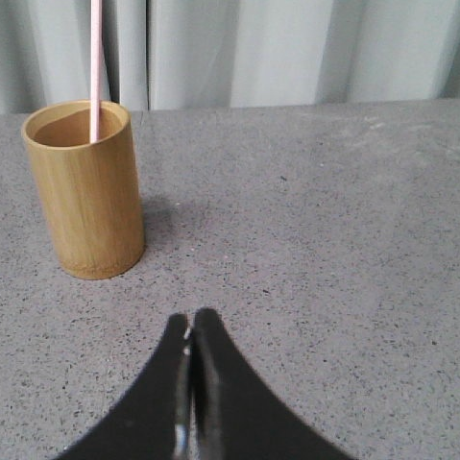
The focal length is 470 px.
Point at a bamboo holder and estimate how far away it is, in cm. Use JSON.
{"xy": [84, 181], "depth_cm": 33.8}
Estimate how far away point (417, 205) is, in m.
0.476
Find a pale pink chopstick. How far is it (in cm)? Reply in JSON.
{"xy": [93, 81], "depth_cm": 38.1}
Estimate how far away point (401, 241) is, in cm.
43.4
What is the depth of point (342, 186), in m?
0.506
